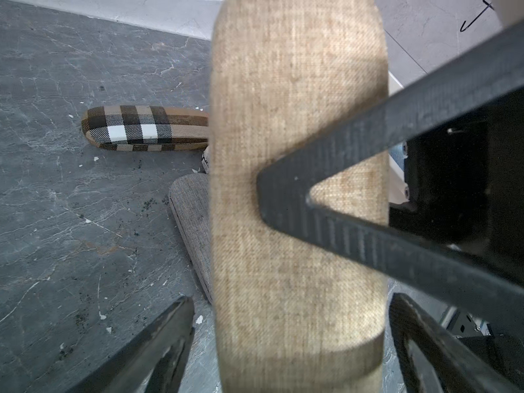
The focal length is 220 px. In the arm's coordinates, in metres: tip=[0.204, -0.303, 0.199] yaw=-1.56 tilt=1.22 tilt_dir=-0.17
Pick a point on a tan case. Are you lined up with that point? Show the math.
Tan case: pixel (294, 288)
Where the gripper would land if lowered straight down: (293, 312)
Error right in the picture ≈ -0.014 m
Error up in the picture ≈ -0.001 m
Picture right, in the arm's axes = (cos(yaw), sin(yaw)) = (cos(-1.56), sin(-1.56)) = (0.011, -1.000)
Picture up, in the arm's axes = (-sin(yaw), cos(yaw)) = (1.000, 0.011)
Move = error right × picture right + error up × picture up = -0.014 × (0.011, -1.000) + (-0.001) × (1.000, 0.011) = (-0.001, 0.014) m
Target = tip + move = (0.204, -0.303) + (-0.001, 0.014) = (0.203, -0.289) m
Distance to move = √((-0.001)² + 0.014²) = 0.014 m
Lined up (within 0.02 m)? 0.014 < 0.02, so yes
